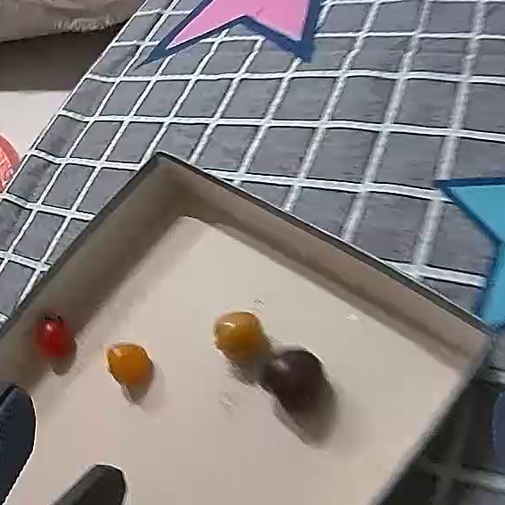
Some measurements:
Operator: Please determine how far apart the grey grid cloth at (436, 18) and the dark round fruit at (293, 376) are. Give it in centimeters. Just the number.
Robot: 26.0
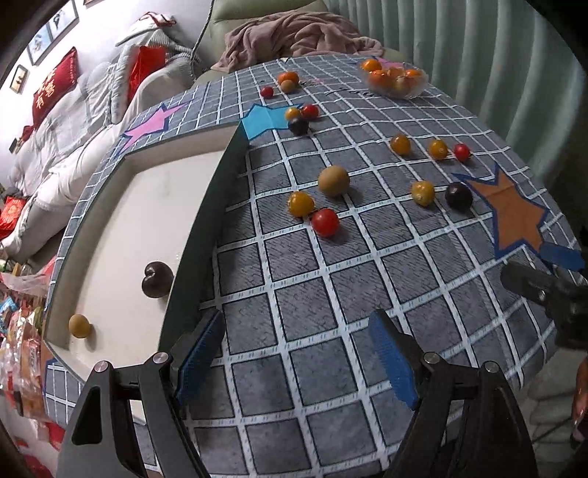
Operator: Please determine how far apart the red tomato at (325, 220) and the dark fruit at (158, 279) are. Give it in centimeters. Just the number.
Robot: 13.1
